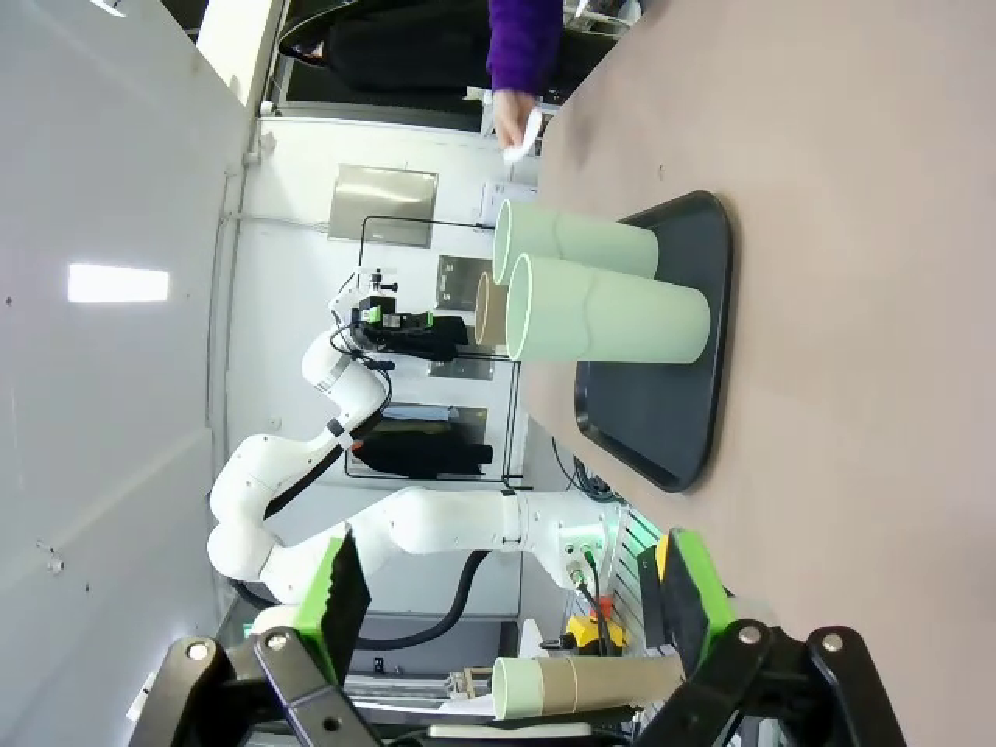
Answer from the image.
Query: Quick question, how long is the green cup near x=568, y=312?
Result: 172 mm
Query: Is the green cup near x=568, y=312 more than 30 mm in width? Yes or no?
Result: Yes
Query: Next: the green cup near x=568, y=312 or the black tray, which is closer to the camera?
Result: The green cup
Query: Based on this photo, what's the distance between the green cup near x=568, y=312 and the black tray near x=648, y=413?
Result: 188 mm
